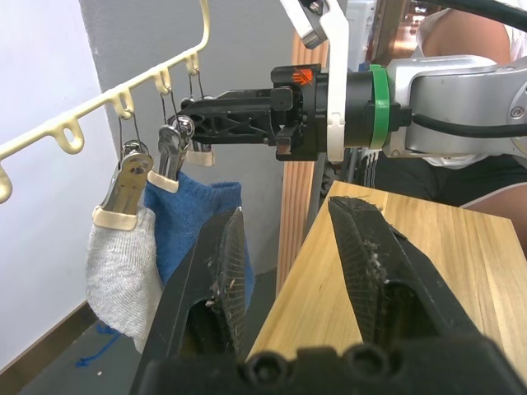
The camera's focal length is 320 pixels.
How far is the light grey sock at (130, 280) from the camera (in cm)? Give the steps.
True span ≈ 3.5 cm
Endpoints: (86, 283), (159, 279)
Span in the image = √((159 − 86)² + (283 − 279)²) = 73 px
Depth = focal length × true span / span in the image = 320 × 3.5 / 73 = 15.3 cm
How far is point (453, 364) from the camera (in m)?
0.05
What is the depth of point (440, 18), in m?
0.70
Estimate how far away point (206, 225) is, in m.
0.09
